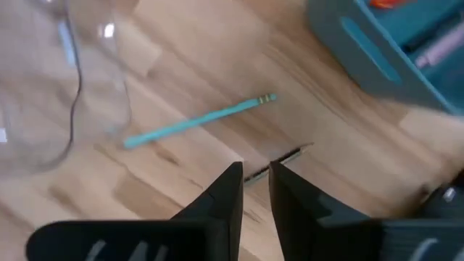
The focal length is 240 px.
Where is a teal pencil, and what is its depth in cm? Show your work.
Pixel: (196, 122)
Opposite edges: (123, 145), (276, 96)
Apparent size = sqrt((276 - 123)**2 + (145 - 96)**2) = 161 px
Physical size ~ 18.2 cm
Distance = focal length * physical size / apparent size = 240 * 18.2 / 161 = 27.1 cm
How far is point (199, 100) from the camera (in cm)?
26.2
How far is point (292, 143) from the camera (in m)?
0.264
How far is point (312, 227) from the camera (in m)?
0.060
